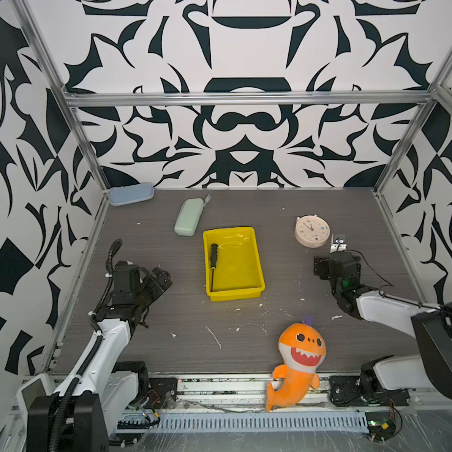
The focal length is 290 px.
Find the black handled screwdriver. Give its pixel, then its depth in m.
(214, 246), 1.026 m
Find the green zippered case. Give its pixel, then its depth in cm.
(188, 220), 108.5 cm
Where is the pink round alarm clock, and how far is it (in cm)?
(311, 230), 107.0 cm
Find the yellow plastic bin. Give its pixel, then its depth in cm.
(233, 263), 101.6 cm
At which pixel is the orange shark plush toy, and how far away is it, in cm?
(301, 344), 75.6 cm
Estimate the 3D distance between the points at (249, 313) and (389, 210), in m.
0.769
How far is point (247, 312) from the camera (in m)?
0.900
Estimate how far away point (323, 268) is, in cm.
85.2
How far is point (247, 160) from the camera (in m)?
1.179
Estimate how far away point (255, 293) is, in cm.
87.3
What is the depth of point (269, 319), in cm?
88.7
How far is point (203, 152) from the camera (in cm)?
113.6
